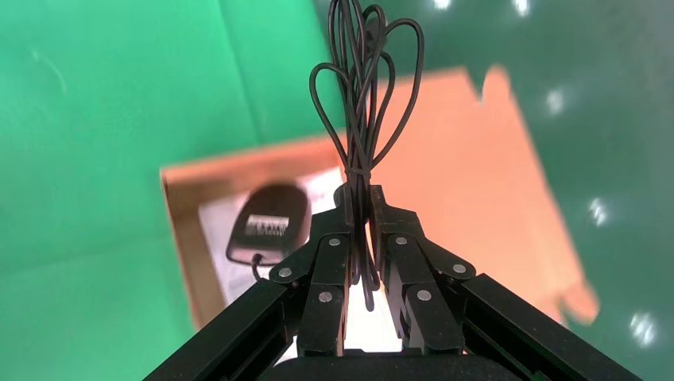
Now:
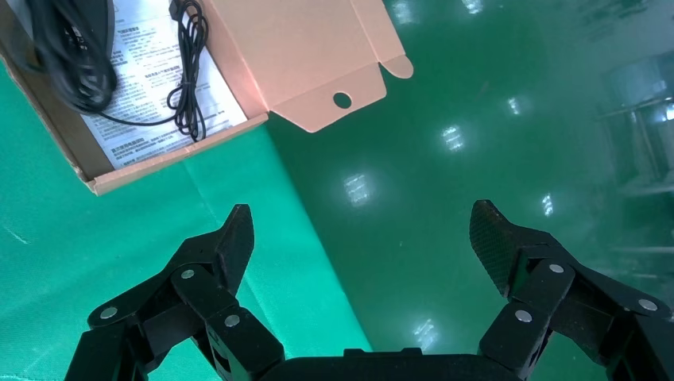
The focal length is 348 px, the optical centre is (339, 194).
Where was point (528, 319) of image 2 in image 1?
on the gripper
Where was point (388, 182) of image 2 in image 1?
out of view
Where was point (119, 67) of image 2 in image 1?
hidden
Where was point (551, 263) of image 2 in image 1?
on the gripper
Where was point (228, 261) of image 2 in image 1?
on the gripper
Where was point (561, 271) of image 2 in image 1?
on the gripper
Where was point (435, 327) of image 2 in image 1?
out of view
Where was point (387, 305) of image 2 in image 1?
out of view
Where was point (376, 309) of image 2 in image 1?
out of view
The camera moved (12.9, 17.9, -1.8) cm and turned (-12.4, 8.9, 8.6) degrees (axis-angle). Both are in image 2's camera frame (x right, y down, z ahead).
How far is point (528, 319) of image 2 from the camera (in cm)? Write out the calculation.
Match in image 1: it moves with the camera, so can't triangulate
Depth by eye: about 8.0 cm
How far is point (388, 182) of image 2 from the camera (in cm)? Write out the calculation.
Match in image 1: out of view, so can't triangulate
Depth by eye: about 53.7 cm
